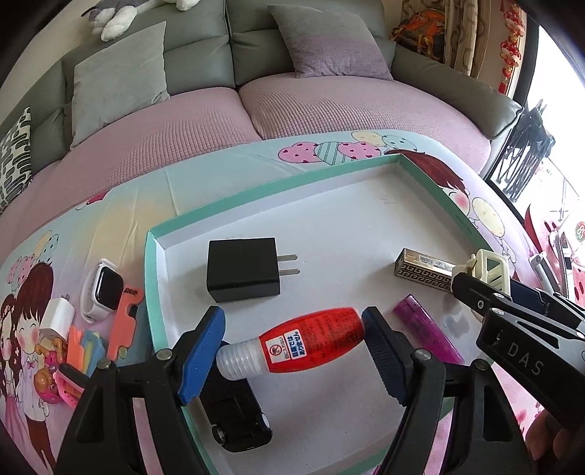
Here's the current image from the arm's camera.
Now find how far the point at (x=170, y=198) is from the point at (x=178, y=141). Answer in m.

~0.187m.

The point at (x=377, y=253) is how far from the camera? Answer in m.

~0.192m.

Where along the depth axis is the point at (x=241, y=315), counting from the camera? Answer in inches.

~6.4in.

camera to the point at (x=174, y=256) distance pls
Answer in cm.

~19.2cm.

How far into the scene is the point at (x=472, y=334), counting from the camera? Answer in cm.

~14.3cm.

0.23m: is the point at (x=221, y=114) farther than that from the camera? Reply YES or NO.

YES.

